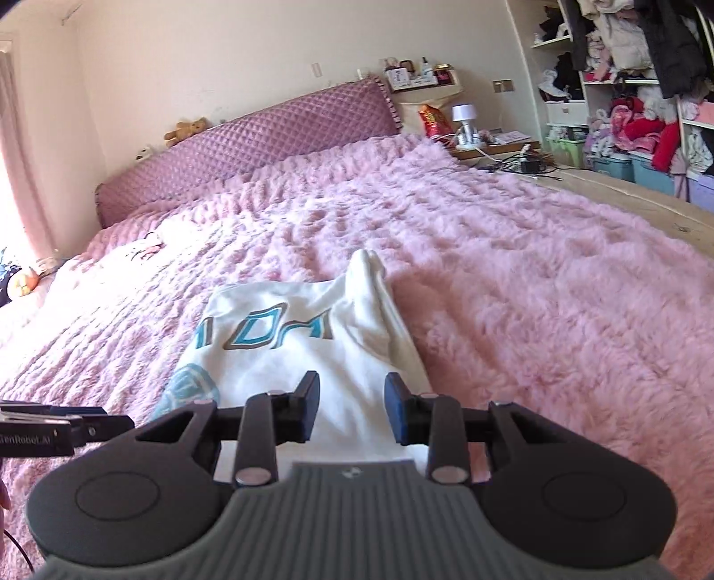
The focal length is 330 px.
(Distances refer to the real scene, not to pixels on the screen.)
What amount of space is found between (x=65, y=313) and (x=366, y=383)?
1189mm

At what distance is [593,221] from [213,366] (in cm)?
50.5

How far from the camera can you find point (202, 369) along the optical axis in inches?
11.20

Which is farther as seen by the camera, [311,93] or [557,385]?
[311,93]

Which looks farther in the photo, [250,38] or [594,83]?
[250,38]

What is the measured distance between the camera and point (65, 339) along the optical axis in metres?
0.59

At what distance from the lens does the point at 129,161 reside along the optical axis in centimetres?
183.0

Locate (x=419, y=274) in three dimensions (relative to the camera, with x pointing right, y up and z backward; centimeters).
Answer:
(7.8, 2.9, -38.2)

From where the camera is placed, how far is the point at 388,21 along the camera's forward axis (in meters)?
1.58

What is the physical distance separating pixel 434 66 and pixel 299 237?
1.73 metres

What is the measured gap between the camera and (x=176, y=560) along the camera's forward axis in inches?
1.29

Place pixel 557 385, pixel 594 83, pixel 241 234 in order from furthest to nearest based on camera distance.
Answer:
pixel 594 83
pixel 241 234
pixel 557 385

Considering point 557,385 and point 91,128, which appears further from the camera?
point 91,128

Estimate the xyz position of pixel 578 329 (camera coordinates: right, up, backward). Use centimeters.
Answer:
(17.8, -2.3, -21.9)

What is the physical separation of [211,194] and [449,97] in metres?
1.44

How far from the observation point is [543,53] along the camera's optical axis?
162.0cm

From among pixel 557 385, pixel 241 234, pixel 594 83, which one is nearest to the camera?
pixel 557 385

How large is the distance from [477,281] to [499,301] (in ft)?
0.15

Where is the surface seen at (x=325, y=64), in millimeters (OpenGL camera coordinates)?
(-161, 1471, -1715)

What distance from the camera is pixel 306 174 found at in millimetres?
1440

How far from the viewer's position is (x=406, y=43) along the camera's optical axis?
165.5 cm

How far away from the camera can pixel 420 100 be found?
163.1 cm

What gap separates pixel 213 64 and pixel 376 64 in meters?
1.06
